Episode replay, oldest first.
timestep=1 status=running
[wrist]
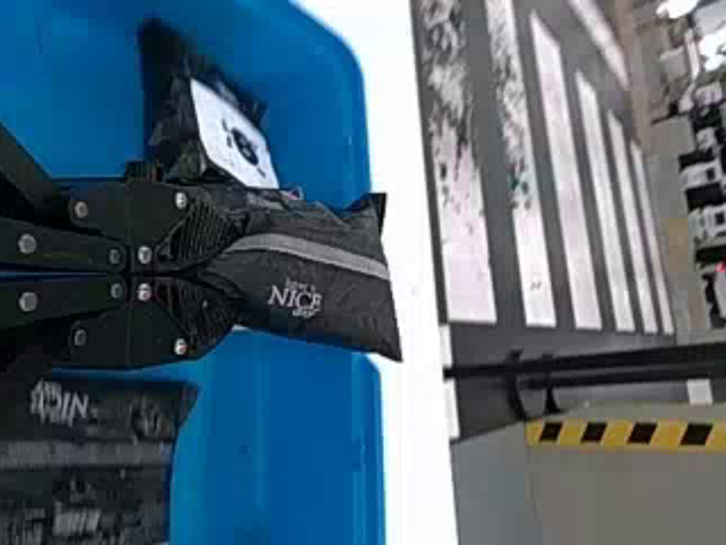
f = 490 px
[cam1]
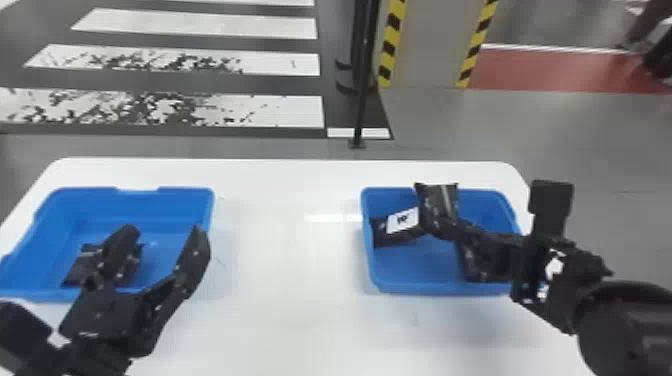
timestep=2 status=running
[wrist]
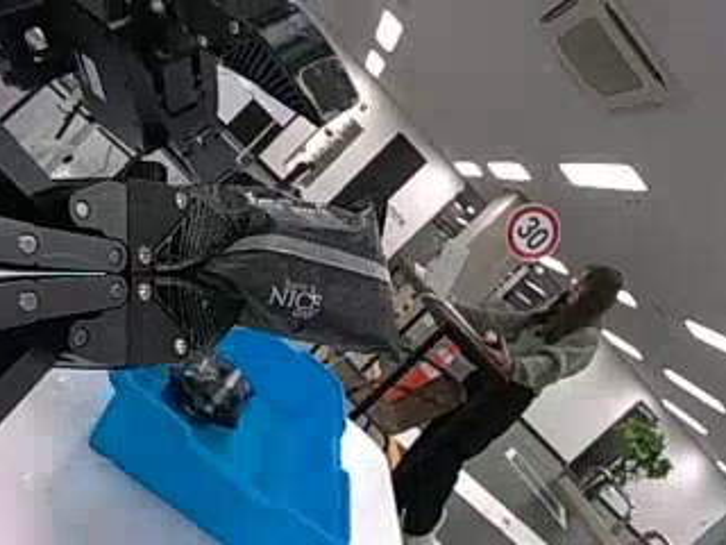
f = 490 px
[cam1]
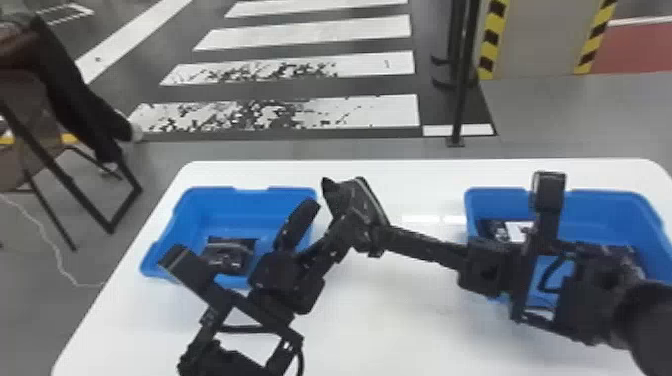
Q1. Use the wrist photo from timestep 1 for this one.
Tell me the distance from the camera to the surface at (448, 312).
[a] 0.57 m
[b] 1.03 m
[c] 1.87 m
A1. [c] 1.87 m

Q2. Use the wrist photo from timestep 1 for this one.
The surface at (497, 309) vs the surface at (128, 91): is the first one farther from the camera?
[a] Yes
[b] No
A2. [a] Yes

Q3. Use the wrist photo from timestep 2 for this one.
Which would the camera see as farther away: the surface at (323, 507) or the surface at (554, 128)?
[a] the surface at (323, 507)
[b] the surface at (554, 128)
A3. [b] the surface at (554, 128)

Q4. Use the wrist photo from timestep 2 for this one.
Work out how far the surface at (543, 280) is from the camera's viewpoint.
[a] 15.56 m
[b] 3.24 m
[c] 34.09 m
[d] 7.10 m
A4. [d] 7.10 m

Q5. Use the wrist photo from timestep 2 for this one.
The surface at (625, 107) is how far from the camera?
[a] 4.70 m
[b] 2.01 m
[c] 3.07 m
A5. [c] 3.07 m

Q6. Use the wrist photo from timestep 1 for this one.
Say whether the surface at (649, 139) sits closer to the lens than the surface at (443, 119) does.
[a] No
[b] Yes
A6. [a] No

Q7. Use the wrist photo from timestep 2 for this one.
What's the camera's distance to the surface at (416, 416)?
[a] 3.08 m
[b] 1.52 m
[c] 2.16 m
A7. [c] 2.16 m

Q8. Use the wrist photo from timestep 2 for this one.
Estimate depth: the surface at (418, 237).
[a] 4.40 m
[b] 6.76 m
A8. [b] 6.76 m

